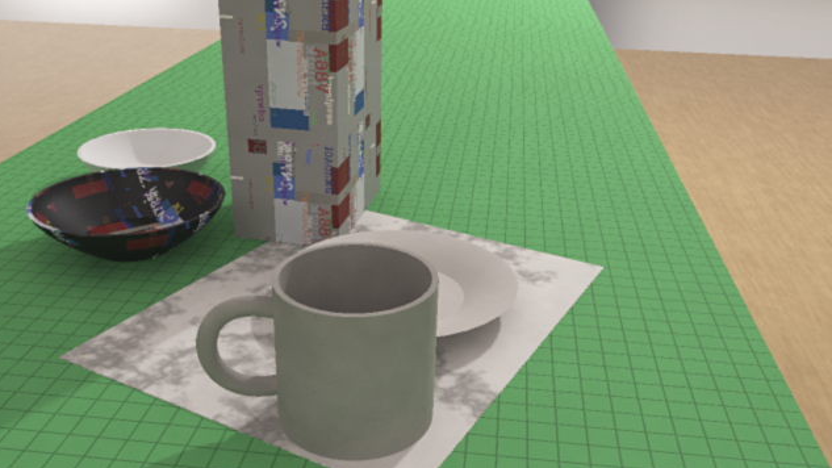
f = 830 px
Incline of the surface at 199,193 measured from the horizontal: 48 degrees
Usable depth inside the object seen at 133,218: 2.9 cm
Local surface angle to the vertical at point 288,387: 0 degrees
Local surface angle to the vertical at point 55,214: 45 degrees
